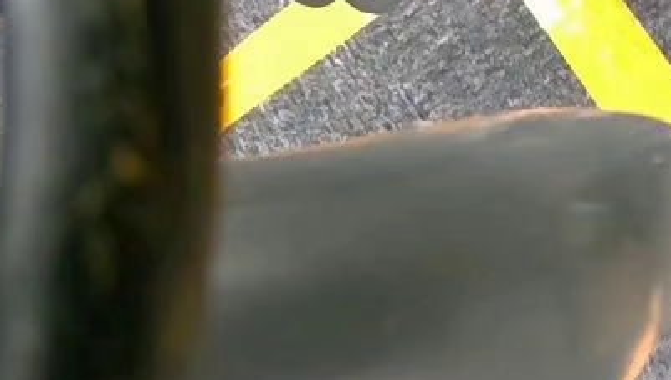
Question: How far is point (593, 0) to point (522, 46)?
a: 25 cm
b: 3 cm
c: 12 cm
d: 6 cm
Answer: d

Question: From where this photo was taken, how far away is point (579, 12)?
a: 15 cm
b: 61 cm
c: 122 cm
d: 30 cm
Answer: b

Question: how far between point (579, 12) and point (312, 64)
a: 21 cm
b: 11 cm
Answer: a

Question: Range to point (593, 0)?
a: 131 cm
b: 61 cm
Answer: b

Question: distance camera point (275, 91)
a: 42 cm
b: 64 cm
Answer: b

